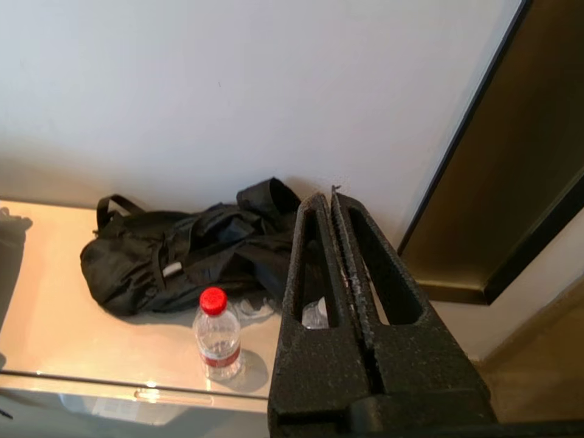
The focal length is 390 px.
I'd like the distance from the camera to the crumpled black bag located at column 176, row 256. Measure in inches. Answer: Approximately 28.7 in
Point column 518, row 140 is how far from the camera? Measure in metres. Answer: Approximately 0.726 m
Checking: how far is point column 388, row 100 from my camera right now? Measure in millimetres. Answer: Approximately 653 mm
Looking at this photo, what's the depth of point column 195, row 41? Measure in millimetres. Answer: Approximately 585 mm
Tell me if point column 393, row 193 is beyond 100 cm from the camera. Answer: No
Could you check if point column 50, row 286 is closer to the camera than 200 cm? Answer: Yes
